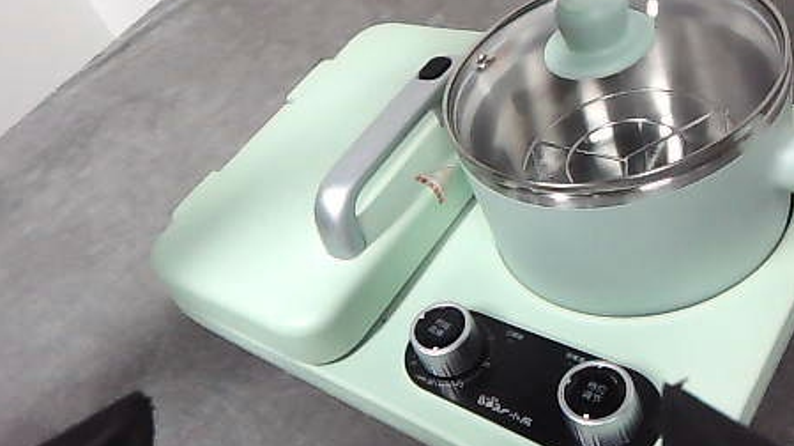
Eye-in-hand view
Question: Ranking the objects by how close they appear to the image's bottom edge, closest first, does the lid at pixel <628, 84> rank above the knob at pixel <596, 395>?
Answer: No.

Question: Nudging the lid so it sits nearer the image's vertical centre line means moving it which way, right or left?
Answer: Left.

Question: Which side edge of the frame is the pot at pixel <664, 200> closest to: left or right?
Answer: Right.

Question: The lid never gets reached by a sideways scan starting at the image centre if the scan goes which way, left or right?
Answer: Left.

